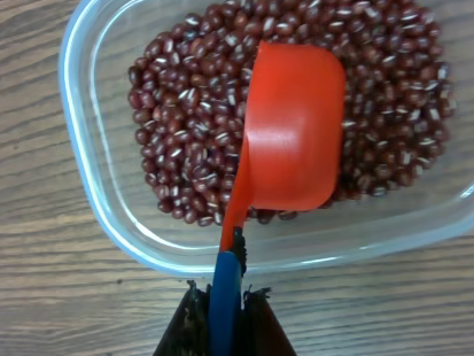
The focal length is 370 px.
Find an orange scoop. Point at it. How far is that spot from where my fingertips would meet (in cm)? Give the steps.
Where the fingertips would meet: pixel (235, 311), depth ≈ 9.5 cm
Orange scoop: pixel (292, 140), depth ≈ 11.8 cm
Ahead = object depth - fingertip depth = 11.8 - 9.5 = 2.3 cm
Right of the fingertips ≈ 1.8 cm
Down from the fingertips ≈ -4.6 cm
Straight-line distance = sqrt(ahead^2 + right^2 + down^2) = sqrt(2.3^2 + 1.8^2 + (-4.6)^2) = 5.4 cm
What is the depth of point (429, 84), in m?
0.151
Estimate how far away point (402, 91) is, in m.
0.154
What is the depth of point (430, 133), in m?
0.155
